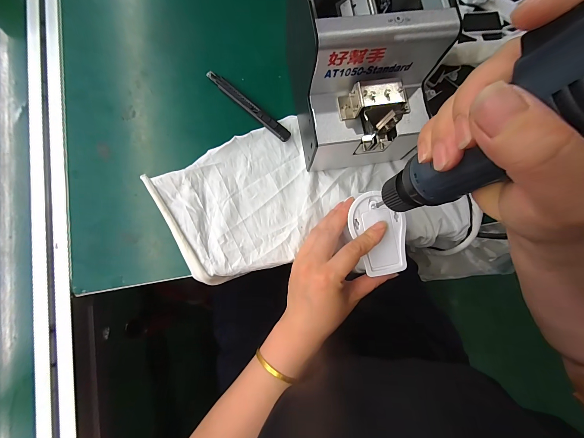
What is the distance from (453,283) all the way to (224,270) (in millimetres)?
1002

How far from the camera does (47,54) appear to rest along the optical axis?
1.156 ft

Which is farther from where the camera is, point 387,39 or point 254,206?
point 254,206

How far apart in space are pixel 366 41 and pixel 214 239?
252 mm

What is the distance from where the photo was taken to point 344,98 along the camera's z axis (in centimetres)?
27.5

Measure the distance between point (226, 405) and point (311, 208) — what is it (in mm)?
245

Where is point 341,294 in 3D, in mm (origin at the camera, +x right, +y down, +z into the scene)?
(49, 75, 269)

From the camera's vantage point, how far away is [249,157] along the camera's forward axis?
1.129ft

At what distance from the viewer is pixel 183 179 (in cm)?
32.8

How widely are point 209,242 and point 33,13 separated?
15.56 inches

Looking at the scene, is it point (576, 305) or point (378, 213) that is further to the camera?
point (378, 213)

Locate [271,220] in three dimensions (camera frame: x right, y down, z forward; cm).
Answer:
(-2.5, 0.1, 33.3)

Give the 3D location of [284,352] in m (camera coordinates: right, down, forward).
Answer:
(-0.008, 0.143, 0.287)

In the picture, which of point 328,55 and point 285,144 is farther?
point 285,144

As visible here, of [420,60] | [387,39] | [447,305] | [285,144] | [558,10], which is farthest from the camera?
[447,305]

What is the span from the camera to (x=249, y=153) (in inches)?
13.57

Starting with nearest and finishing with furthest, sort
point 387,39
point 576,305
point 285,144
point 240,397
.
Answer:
point 576,305 < point 387,39 < point 240,397 < point 285,144

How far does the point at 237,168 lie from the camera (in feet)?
1.116

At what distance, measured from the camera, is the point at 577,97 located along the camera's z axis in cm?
9.0

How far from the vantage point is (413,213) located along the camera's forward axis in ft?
1.115

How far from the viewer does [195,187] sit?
0.330 m

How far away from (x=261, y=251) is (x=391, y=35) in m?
0.247

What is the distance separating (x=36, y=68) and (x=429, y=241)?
0.557m
